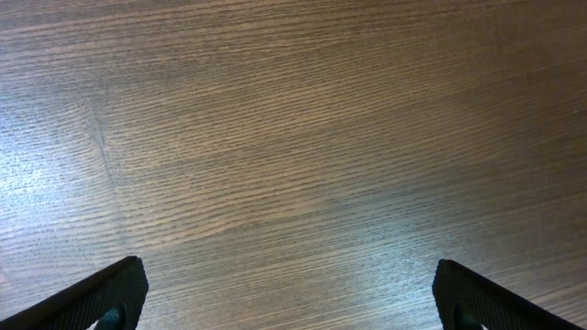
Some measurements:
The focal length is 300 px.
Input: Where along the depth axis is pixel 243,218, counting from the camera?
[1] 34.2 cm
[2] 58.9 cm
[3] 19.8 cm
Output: 3
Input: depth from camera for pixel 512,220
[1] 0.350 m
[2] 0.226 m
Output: 2
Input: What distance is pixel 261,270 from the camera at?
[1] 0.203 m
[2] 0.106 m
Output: 1
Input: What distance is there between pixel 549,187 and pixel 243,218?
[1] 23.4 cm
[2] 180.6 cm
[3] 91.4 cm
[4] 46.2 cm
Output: 1
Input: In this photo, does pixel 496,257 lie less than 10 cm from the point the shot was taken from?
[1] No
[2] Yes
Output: 1
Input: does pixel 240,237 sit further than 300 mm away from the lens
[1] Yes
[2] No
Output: 2
